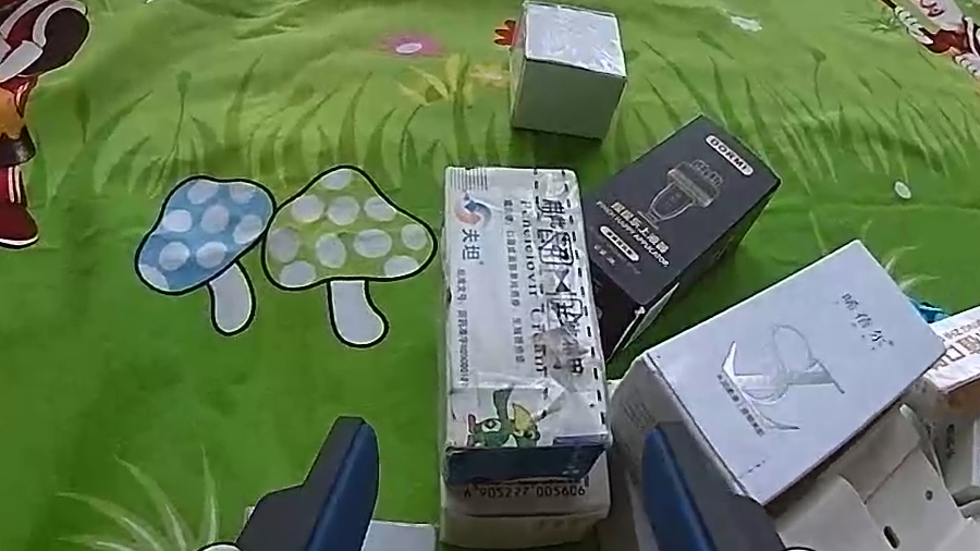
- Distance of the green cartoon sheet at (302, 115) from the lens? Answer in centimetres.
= 25.4
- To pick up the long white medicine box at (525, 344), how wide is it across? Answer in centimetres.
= 3.3
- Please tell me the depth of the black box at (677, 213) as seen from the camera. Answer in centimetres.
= 20.4
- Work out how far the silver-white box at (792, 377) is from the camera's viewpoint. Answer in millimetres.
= 140
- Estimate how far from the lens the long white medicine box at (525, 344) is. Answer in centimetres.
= 14.1
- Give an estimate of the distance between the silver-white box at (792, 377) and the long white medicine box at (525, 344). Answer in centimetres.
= 6.1
